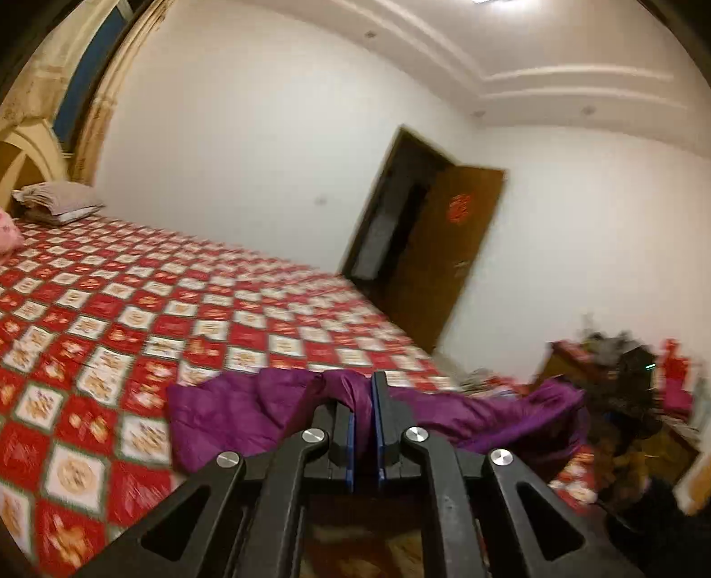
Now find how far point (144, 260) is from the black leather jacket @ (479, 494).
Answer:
not found
Locate a purple jacket and estimate the distance from the camera (centimetres).
Answer:
(230, 412), 32.9 centimetres
Is a bed in the frame? Return a boolean.
Answer:
true
